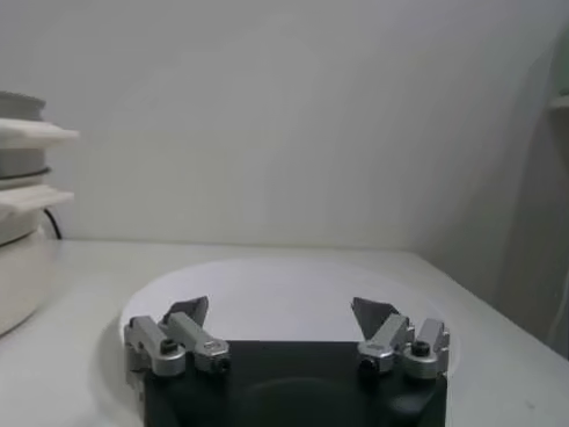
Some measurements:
the spot at pixel [162, 212] or the spot at pixel [554, 410] in front: spot at pixel [554, 410]
camera proximity the spot at pixel [461, 370] vs the spot at pixel [293, 167]: spot at pixel [461, 370]
measured distance the spot at pixel [293, 167] to the spot at pixel [162, 212] (cm): 25.2
depth of the spot at pixel [81, 86] (cm): 62.2
measured depth of the spot at pixel [437, 186] (cm): 73.4
